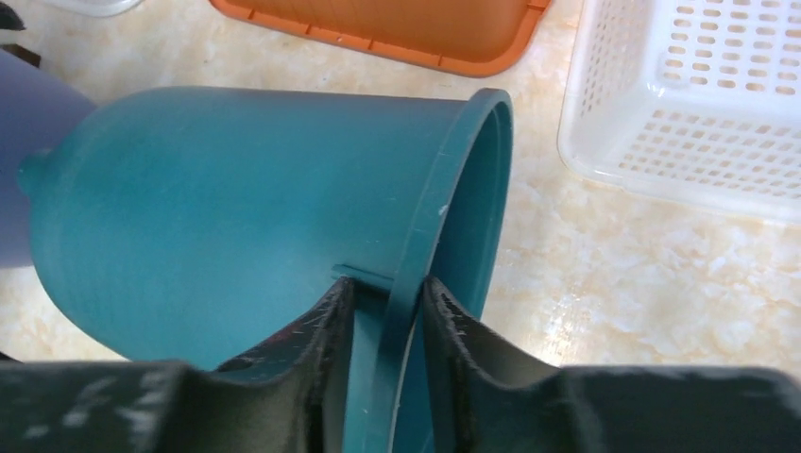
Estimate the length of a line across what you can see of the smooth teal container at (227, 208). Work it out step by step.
True size ≈ 27.0 cm
Edge pixels: (35, 268), (492, 271)
Size in pixels = √((492 - 35)² + (271 - 268)²) = 457 px
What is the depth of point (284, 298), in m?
0.159
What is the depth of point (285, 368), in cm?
6.9
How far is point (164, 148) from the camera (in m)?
0.203
